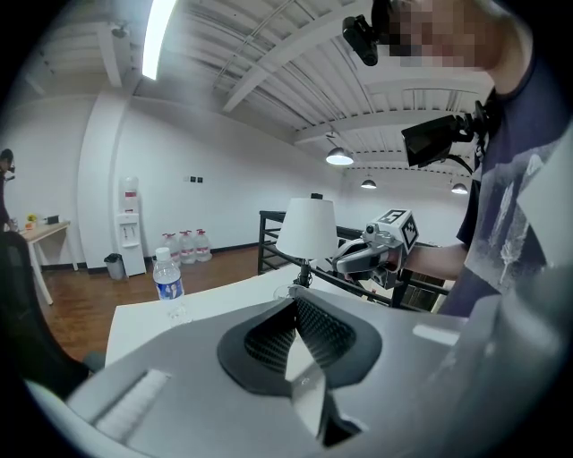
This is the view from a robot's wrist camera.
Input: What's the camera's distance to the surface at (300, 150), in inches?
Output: 128.8 inches
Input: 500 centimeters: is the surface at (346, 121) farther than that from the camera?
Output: No
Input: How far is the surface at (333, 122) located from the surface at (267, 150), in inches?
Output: 59.2 inches
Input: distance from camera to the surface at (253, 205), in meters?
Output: 2.739 meters
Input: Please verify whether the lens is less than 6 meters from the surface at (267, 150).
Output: Yes
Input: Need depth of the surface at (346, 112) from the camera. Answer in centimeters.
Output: 194.0 centimeters
